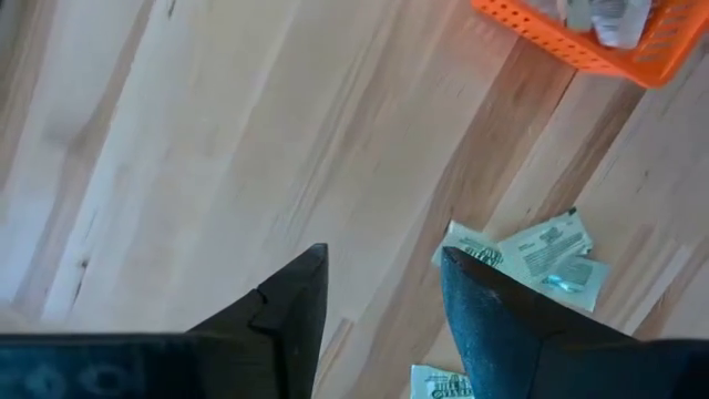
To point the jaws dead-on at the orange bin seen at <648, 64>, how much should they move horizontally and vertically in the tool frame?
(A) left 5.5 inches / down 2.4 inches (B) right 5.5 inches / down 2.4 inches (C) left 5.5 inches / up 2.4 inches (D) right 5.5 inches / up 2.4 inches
(D)
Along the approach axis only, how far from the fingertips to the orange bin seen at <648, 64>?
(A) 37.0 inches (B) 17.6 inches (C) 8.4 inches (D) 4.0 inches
(D)
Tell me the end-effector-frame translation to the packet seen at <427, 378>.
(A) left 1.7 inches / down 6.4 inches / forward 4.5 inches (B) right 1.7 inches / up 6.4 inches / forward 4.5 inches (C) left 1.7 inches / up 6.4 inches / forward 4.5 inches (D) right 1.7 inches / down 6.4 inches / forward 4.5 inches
(D)
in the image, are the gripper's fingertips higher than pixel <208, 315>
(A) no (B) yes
(B)
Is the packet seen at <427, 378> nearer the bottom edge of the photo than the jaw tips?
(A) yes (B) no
(A)
